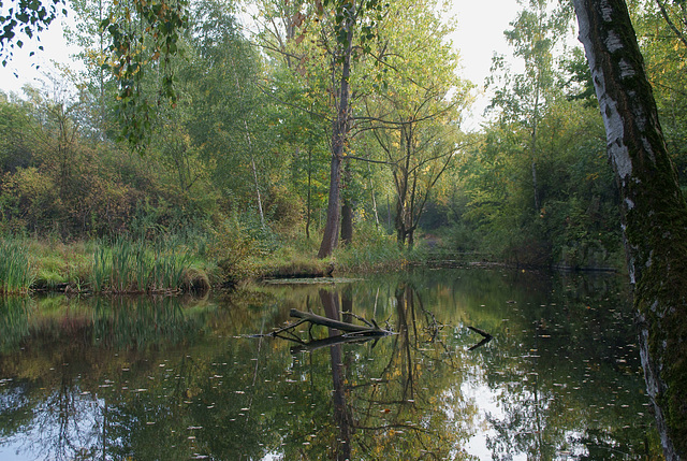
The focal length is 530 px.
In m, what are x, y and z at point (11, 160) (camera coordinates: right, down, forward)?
(-14.01, -2.94, 22.27)

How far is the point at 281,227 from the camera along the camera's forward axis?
22.8m

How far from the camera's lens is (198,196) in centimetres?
2122

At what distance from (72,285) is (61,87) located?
9.21 meters

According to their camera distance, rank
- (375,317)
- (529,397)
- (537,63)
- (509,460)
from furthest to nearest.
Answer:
(537,63), (375,317), (529,397), (509,460)

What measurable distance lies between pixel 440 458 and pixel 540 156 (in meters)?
23.4

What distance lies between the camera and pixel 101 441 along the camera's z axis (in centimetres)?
359

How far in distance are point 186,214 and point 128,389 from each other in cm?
1619

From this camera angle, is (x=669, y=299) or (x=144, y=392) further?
(x=144, y=392)

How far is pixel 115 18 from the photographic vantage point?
4.11 m

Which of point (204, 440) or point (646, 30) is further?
point (646, 30)

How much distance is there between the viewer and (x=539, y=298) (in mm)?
11781

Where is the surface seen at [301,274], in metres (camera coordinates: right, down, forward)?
(-1.39, 1.44, 17.30)

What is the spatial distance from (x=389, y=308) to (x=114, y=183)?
13.9 meters

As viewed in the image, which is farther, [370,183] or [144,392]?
[370,183]

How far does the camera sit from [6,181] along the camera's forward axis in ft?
64.8

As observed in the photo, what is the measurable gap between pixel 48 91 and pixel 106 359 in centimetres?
1611

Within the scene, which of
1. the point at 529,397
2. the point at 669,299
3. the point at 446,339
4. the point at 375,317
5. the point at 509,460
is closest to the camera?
the point at 669,299

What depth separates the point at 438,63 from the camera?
21.1 m

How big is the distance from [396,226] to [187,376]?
2235 centimetres

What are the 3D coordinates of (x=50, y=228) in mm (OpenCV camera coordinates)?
(-10238, -75, 18484)

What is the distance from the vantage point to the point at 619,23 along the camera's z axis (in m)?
2.53

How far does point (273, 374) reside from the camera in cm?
523
